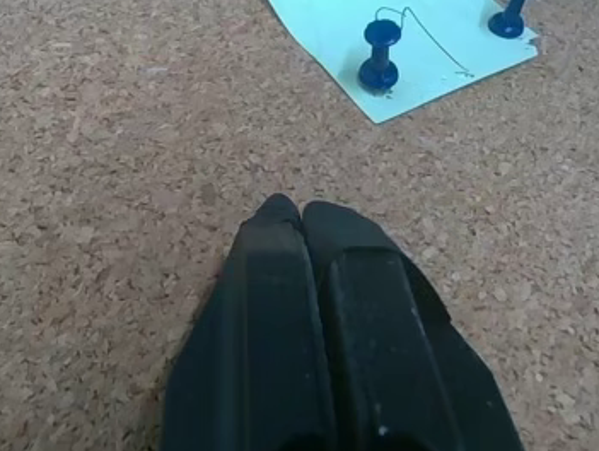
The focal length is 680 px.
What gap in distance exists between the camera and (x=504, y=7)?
0.160 meters

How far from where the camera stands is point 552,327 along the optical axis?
109 millimetres

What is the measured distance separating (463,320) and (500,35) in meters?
0.076

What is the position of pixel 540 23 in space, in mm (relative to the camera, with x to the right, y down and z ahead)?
(57, -48, 159)

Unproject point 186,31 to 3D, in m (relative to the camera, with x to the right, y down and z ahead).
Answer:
(-0.023, -0.040, 0.135)

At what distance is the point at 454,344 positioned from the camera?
7.4cm

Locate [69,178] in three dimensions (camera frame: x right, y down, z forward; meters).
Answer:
(-0.038, -0.008, 0.108)

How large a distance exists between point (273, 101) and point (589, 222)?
0.061 metres

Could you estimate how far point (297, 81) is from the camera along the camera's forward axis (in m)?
0.132

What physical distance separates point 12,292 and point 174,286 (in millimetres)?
23

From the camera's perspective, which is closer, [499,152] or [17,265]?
[17,265]

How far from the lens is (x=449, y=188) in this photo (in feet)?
0.401

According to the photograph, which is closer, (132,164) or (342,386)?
(342,386)

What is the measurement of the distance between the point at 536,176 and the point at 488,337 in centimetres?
3.7

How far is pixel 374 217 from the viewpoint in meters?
0.115

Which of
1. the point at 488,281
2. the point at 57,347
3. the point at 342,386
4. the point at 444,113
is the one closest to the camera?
the point at 342,386

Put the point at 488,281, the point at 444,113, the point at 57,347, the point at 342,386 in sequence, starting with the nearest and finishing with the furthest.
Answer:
the point at 342,386 → the point at 57,347 → the point at 488,281 → the point at 444,113

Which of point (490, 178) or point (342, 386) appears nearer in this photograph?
point (342, 386)

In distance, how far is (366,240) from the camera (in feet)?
0.295

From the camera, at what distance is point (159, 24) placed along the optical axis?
13.4cm

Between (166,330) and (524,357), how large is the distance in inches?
2.11

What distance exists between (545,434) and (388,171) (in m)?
0.049

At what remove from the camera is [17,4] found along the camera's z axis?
0.131 metres
